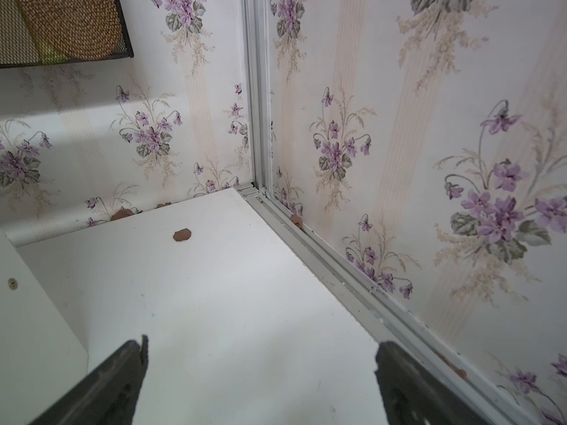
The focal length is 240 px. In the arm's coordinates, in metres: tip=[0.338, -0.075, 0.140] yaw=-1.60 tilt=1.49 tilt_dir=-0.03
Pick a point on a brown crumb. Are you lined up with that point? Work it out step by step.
Brown crumb: pixel (181, 235)
Going straight down, the gripper lands: below the picture
Error right in the picture ≈ -0.132 m
Error up in the picture ≈ 0.272 m
Picture right, in the arm's axes = (cos(yaw), sin(yaw)) = (cos(-1.60), sin(-1.60)) = (-0.029, -1.000)
Picture up, in the arm's axes = (-sin(yaw), cos(yaw)) = (1.000, -0.029)
Move = error right × picture right + error up × picture up = -0.132 × (-0.029, -1.000) + 0.272 × (1.000, -0.029) = (0.276, 0.124) m
New position = tip + move = (0.338, -0.075) + (0.276, 0.124) = (0.614, 0.049) m
Length of the move = √(0.276² + 0.124²) = 0.303 m
Lined up (within 0.02 m)? 0.303 ≥ 0.02, so no
